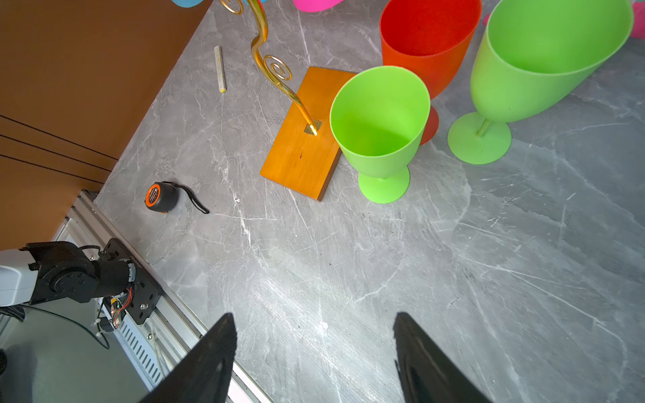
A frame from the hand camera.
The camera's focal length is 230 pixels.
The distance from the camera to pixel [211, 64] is 55.1 cm.
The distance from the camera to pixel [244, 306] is 36.7 cm.
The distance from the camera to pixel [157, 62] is 62.0 cm.
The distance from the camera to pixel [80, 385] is 44.0 cm.
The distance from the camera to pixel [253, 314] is 36.0 cm.
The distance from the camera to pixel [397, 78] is 20.5 cm.
